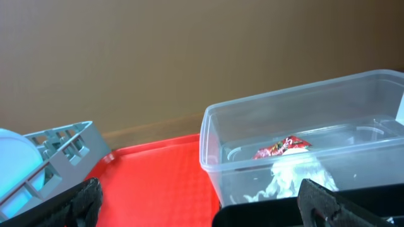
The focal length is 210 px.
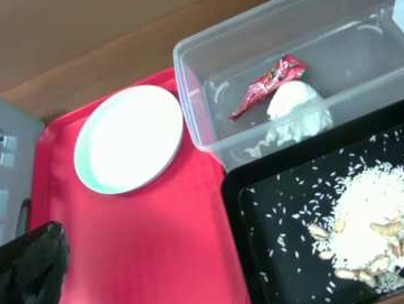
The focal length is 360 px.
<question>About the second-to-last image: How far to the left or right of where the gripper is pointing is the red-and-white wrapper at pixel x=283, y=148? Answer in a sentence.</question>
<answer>Taken left-right from the claw, the red-and-white wrapper at pixel x=283, y=148 is located 148 mm right.</answer>
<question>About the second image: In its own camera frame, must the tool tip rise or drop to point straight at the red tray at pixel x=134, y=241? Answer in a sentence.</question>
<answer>To face the red tray at pixel x=134, y=241 head-on, the arm should shift in its camera frame down.</answer>
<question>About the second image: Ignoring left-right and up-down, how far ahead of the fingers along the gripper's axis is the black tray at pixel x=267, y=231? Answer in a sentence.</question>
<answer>The approach-axis offset between the TCP and the black tray at pixel x=267, y=231 is 260 mm.</answer>
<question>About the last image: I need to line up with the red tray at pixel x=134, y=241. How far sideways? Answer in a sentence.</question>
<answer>The lateral move that lines the hand up with the red tray at pixel x=134, y=241 is 143 mm left.</answer>
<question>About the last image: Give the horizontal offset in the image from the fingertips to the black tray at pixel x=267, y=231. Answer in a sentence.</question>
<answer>Taken left-right from the claw, the black tray at pixel x=267, y=231 is located 29 mm right.</answer>
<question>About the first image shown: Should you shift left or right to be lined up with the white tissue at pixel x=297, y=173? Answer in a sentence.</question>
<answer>To line up with the white tissue at pixel x=297, y=173, the gripper must shift right.</answer>
